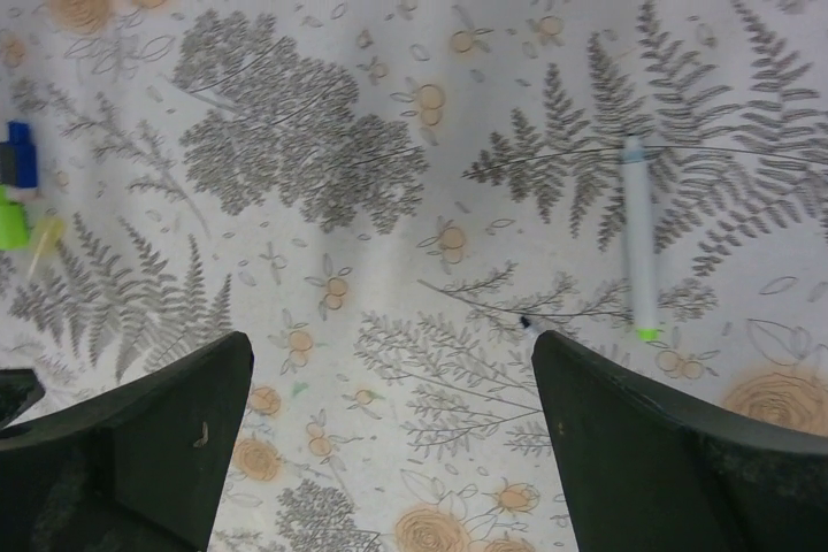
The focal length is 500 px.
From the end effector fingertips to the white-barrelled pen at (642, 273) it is twelve centimetres.
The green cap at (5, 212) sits twenty-five centimetres from the gripper's fingertips.
